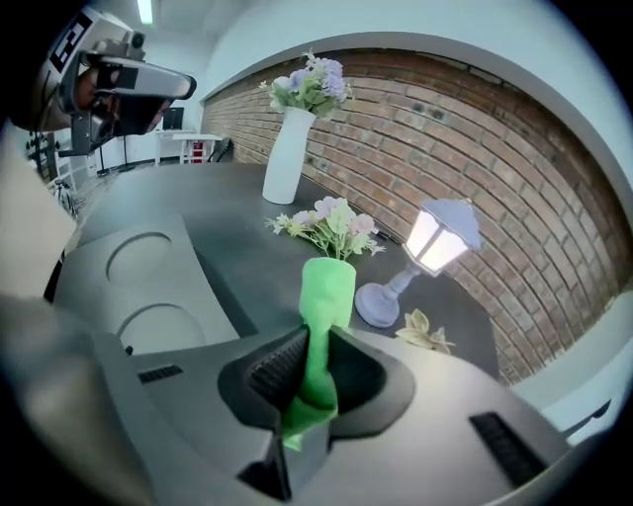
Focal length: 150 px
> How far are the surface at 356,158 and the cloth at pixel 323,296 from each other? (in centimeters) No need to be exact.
Around 61 centimeters
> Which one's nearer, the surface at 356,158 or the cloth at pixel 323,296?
The cloth at pixel 323,296
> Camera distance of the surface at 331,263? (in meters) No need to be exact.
Around 0.13 meters
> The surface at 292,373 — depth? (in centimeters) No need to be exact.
Around 8 centimeters
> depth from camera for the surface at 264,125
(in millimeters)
Around 828 millimeters
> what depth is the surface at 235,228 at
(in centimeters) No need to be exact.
Around 25 centimeters
